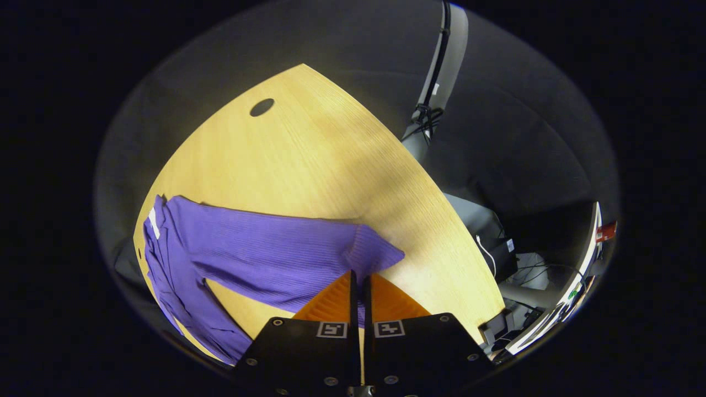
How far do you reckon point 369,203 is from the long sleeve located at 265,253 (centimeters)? 14 centimeters.
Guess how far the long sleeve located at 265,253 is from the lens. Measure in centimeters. 19 centimeters.
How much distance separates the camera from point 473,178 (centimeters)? 69 centimeters.
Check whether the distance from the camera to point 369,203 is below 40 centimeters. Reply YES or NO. YES.
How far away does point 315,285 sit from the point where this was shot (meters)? 0.17 meters.
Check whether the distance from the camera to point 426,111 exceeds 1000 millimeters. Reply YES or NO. NO.
